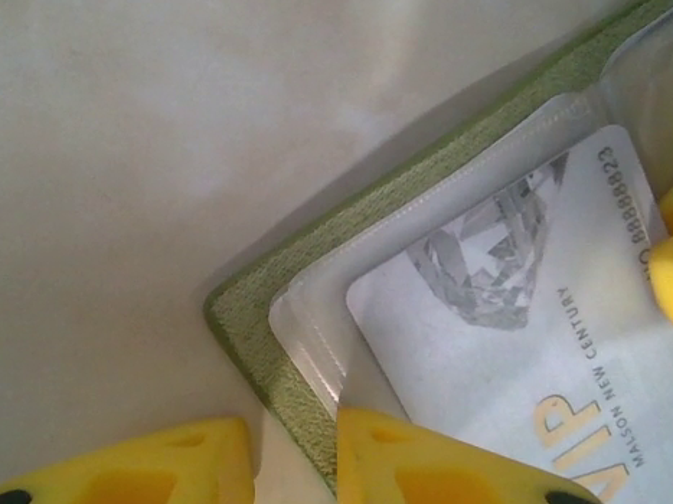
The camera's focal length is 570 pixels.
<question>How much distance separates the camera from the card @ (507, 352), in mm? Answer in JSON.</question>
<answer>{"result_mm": 98}</answer>
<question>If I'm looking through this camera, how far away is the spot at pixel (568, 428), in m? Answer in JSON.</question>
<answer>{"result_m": 0.104}</answer>
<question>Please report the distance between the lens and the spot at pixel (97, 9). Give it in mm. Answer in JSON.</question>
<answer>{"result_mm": 73}</answer>
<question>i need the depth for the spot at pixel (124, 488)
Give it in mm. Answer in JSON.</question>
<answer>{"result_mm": 71}</answer>
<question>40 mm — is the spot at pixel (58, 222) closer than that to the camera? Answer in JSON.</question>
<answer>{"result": false}</answer>
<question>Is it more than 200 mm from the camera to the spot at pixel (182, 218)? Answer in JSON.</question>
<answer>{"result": false}</answer>
